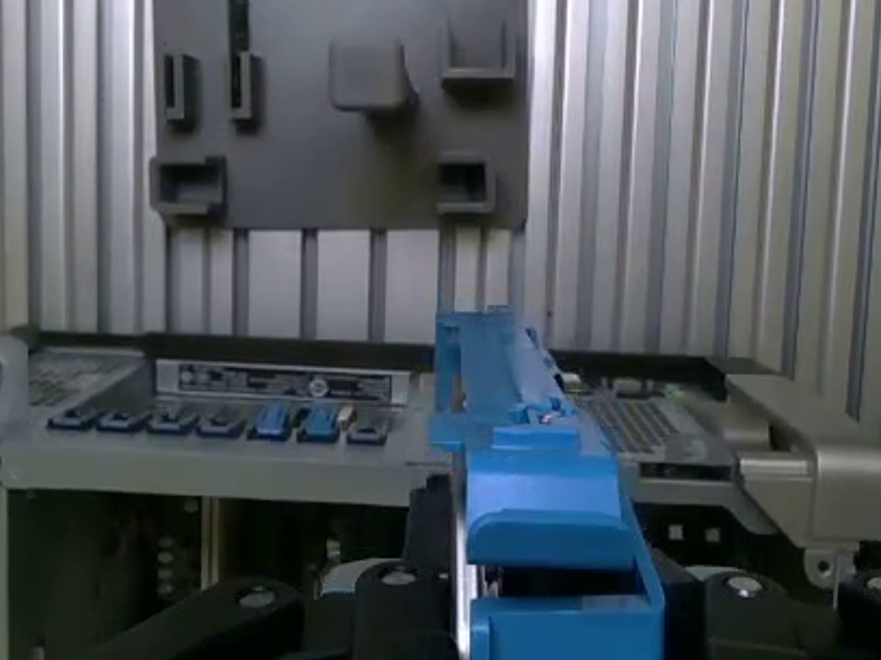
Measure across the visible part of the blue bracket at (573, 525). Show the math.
Physical size: about 2.4 cm
Endpoints: (465, 541), (635, 516)
Apparent size = sqrt((635 - 465)^2 + (541 - 516)^2) = 172 px
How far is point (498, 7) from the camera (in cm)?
46.7
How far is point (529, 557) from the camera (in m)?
0.111
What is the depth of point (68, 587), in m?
0.387
